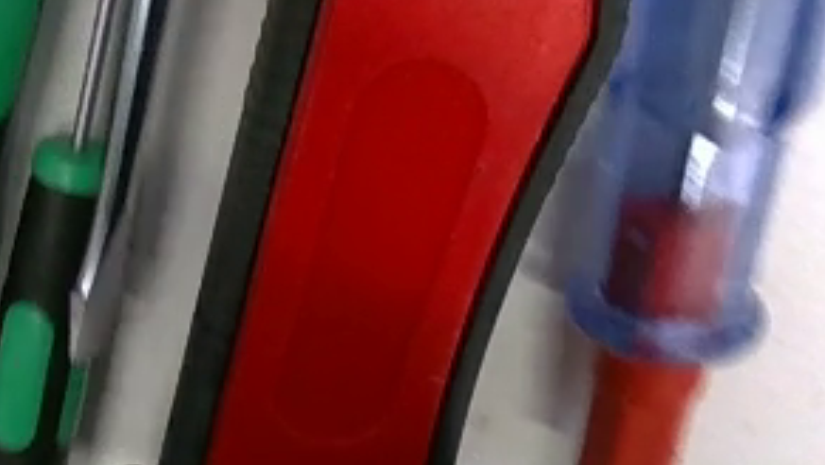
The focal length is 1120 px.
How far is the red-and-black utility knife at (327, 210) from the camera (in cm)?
11.5
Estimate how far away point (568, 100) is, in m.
0.108
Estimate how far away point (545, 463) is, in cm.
16.3
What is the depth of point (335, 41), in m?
0.106
